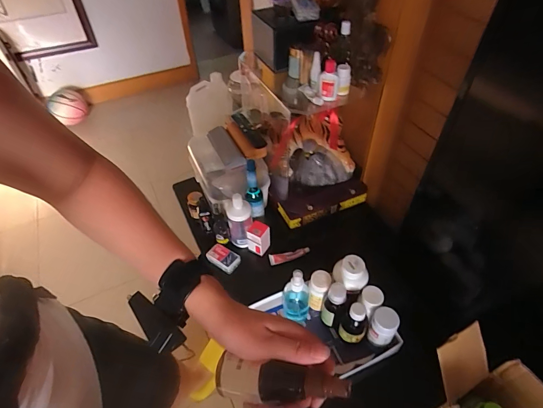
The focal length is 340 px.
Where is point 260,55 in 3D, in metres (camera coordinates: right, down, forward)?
(-0.027, -0.371, 0.845)

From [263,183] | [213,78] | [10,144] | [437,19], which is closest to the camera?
[10,144]

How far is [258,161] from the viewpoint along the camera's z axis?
3.020ft

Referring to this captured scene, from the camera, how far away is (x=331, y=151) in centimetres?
88.4

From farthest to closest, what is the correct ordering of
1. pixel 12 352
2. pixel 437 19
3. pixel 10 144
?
pixel 437 19, pixel 12 352, pixel 10 144

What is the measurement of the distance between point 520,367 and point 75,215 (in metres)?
0.563

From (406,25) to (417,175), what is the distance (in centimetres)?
32.1

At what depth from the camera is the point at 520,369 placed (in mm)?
425

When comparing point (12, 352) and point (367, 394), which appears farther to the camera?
point (367, 394)

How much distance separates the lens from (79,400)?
32.4 cm

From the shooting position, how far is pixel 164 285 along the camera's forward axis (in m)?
0.336

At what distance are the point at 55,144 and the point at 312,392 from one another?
1.038 ft

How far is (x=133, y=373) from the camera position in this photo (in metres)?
0.502

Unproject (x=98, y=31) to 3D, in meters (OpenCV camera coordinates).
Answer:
(-1.122, -1.116, 2.189)

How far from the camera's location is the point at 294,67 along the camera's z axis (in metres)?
0.787

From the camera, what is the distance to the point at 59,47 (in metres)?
1.972

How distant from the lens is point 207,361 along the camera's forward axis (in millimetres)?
1069

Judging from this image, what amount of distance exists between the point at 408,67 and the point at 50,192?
0.706 metres

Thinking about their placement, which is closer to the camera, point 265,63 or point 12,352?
point 12,352

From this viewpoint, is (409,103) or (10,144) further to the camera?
(409,103)

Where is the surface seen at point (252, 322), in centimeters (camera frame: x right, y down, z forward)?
(-1.7, 10.9, 30.9)

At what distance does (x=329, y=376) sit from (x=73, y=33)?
231.4 cm

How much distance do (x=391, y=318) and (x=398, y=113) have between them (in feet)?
1.547
